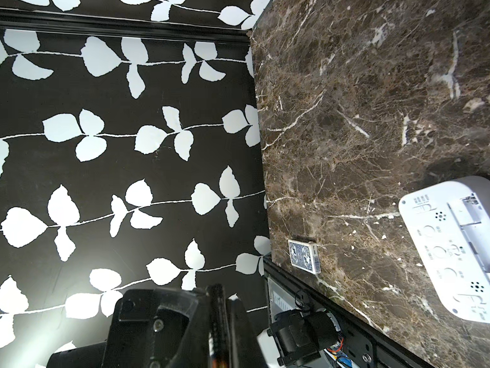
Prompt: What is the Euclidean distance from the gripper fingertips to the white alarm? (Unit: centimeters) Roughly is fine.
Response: approximately 29 cm

